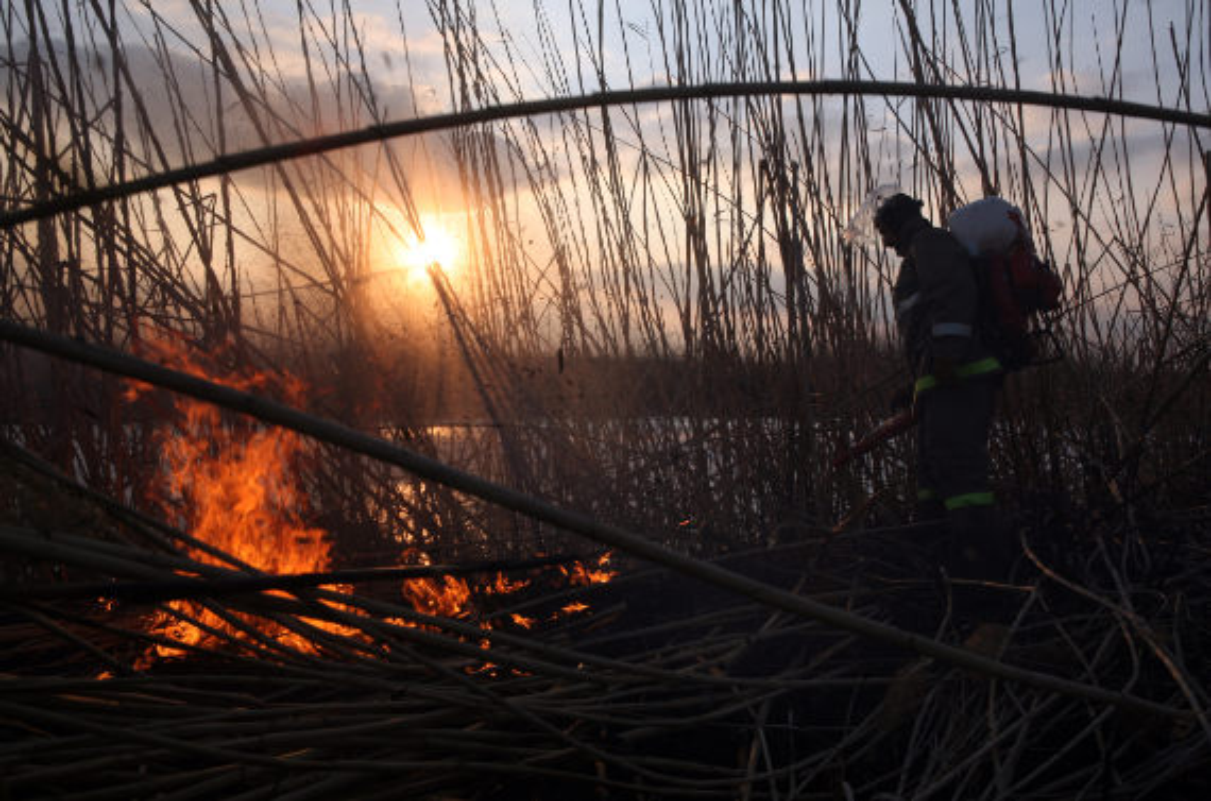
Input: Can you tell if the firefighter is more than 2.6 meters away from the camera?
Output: yes
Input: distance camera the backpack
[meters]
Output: 4.35
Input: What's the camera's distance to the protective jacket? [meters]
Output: 4.42
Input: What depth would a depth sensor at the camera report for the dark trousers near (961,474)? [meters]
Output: 4.20
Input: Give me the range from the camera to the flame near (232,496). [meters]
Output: 3.59
